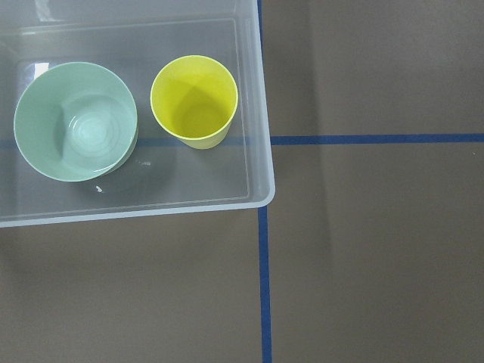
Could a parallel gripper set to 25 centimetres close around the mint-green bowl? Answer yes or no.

Yes.

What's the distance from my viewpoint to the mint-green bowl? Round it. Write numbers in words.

Thirty-nine centimetres.

